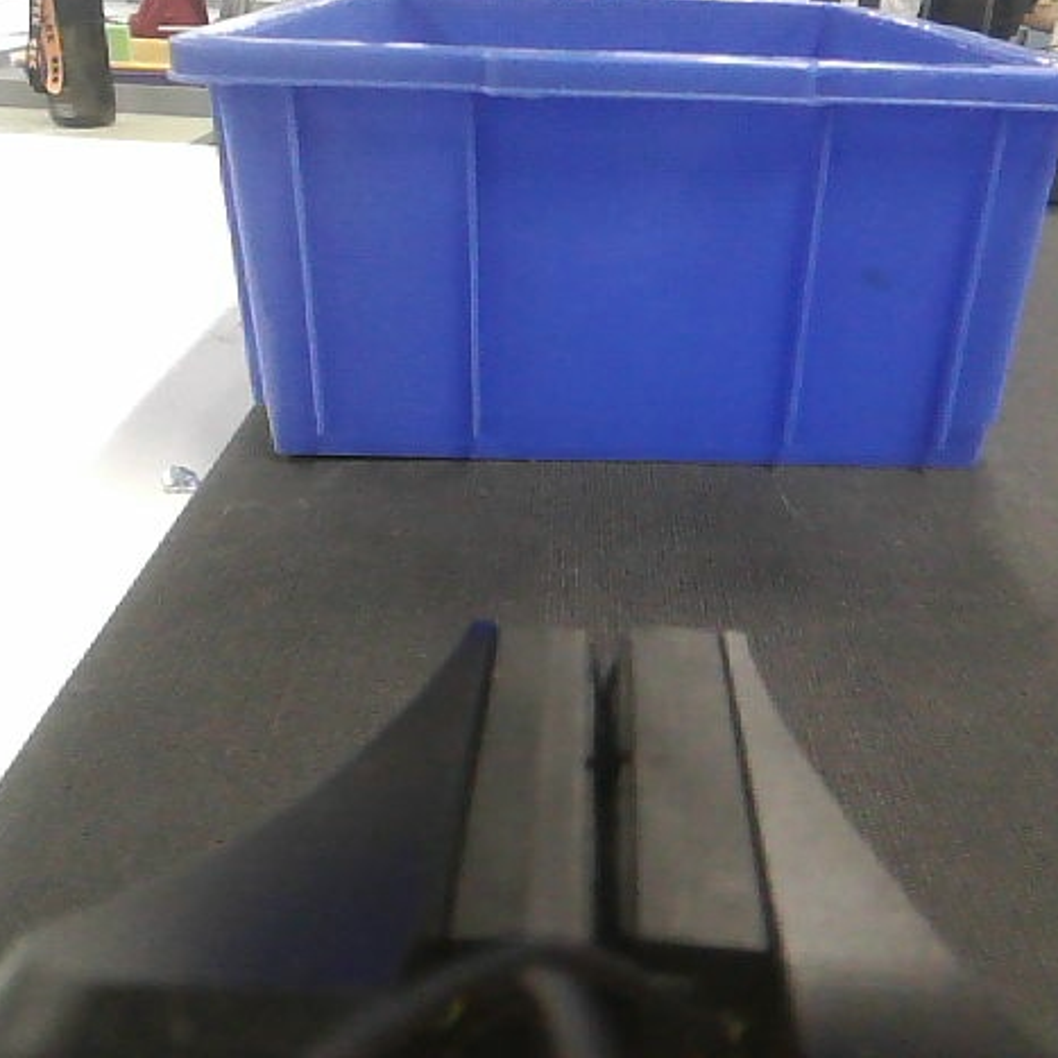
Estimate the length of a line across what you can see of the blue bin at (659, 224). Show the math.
Actual size: about 32.3 cm
Edge pixels: (226, 217), (1039, 232)
Size in the image = sqrt((1039 - 226)^2 + (232 - 217)^2) = 813 px
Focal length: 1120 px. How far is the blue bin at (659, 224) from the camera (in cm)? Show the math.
Distance = focal length * actual size / size in the image = 1120 * 32.3 / 813 = 44.5 cm
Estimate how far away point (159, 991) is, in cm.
6.7
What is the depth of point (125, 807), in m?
0.29
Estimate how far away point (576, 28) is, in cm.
82.6
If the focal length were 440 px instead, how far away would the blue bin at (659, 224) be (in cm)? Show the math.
Distance = focal length * actual size / size in the image = 440 * 32.3 / 813 = 17.5 cm
